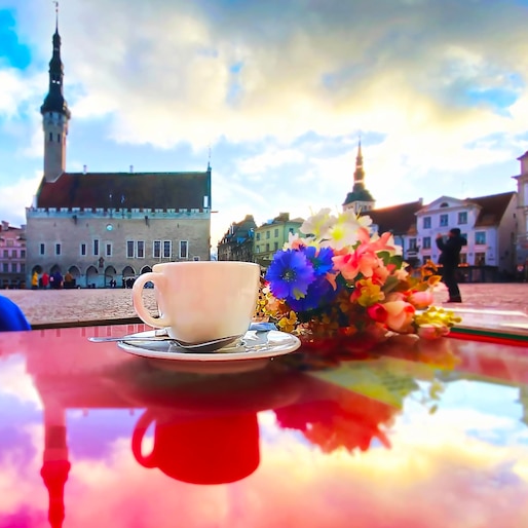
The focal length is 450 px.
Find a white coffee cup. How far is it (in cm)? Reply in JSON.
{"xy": [200, 298], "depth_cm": 39.1}
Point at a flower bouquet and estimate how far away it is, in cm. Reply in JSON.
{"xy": [348, 287], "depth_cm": 49.0}
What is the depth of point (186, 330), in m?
0.404
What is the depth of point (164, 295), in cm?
40.8
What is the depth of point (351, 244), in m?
0.501
